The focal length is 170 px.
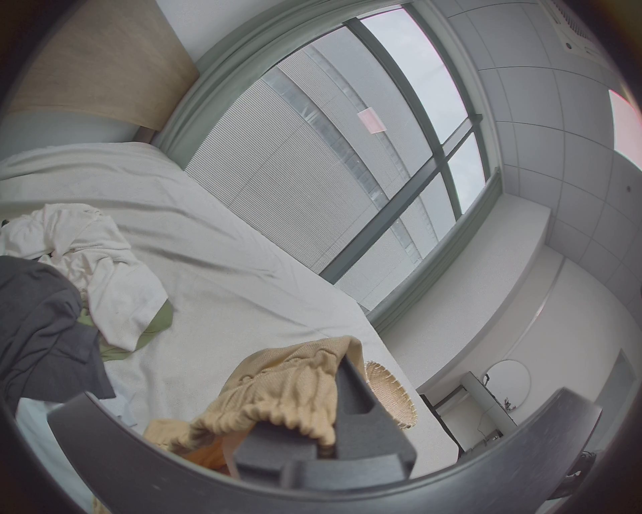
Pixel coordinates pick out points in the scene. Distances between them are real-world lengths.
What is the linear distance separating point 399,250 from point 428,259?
0.395 metres

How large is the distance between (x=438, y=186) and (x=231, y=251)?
1.869 meters

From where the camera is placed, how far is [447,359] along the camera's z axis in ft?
4.327

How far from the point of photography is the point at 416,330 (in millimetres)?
1682

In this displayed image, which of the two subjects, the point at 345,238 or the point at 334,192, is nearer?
the point at 334,192

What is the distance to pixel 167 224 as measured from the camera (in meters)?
0.394

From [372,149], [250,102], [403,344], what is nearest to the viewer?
[250,102]

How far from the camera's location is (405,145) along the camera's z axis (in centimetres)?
123.8

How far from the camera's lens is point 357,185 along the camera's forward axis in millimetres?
1290

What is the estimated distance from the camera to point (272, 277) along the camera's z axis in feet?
2.300

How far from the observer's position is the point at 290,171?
108.4cm

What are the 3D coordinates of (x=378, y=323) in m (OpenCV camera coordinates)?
(0.647, 0.743, 1.797)

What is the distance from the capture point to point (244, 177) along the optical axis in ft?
3.287

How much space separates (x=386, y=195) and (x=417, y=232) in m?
0.525

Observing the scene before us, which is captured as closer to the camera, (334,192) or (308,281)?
(308,281)

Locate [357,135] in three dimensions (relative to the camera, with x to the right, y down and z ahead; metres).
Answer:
(0.281, -0.887, 1.101)

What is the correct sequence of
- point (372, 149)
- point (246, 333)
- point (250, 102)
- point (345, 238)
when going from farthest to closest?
point (345, 238)
point (372, 149)
point (250, 102)
point (246, 333)

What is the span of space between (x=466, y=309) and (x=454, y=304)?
142 mm

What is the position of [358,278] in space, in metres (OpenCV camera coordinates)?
(0.366, 0.203, 1.588)

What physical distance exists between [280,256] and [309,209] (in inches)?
18.02

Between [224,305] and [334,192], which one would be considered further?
[334,192]

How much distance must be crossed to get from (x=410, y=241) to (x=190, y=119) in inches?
77.08

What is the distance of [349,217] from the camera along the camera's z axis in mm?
1395
